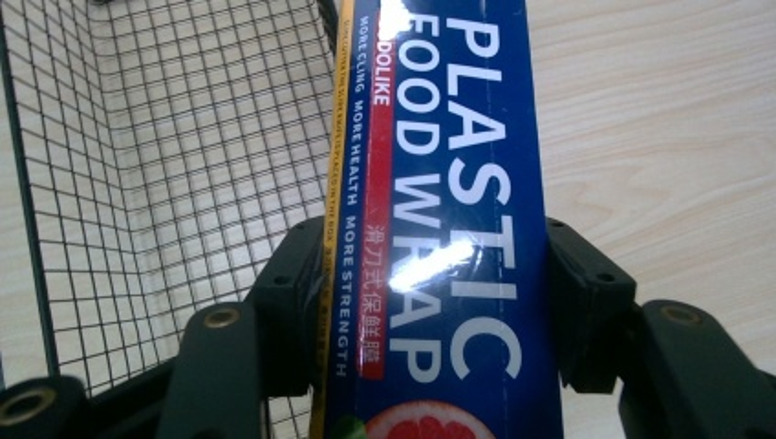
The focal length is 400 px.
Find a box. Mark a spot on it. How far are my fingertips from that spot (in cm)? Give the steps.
Where the fingertips would meet: pixel (422, 246), depth ~ 11.4 cm
Box: pixel (438, 361), depth ~ 7.7 cm
Forward = object depth - fingertip depth = 7.7 - 11.4 = -3.7 cm
Right of the fingertips ~ 0.0 cm
Down from the fingertips ~ 2.0 cm
Straight-line distance = sqrt(forward**2 + right**2 + down**2) = sqrt((-3.7)**2 + 0.0**2 + 2.0**2) = 4.2 cm
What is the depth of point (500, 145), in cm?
9.3
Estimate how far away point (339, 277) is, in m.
0.082
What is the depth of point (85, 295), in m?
0.231
